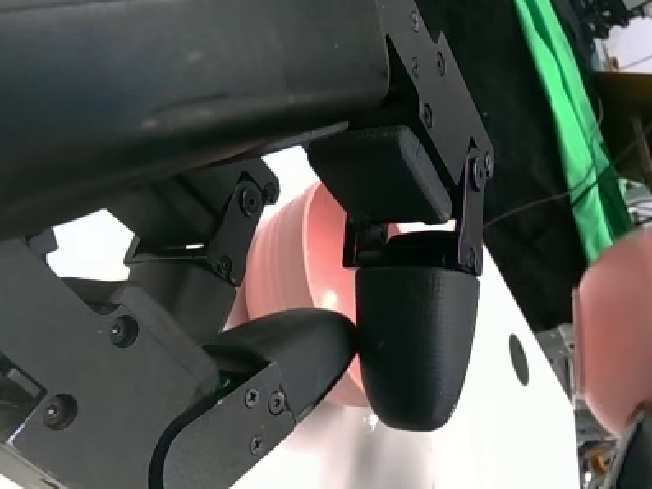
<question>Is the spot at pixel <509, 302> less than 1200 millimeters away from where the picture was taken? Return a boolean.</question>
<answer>true</answer>
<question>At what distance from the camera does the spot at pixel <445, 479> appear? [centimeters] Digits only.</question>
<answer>44.7</answer>
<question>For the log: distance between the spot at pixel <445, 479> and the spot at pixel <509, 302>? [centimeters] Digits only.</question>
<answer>32.3</answer>
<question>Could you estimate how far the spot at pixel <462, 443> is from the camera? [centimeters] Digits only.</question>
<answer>48.8</answer>
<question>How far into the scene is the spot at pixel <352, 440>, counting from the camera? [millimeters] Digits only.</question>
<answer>361</answer>
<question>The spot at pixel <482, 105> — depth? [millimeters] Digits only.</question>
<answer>834</answer>
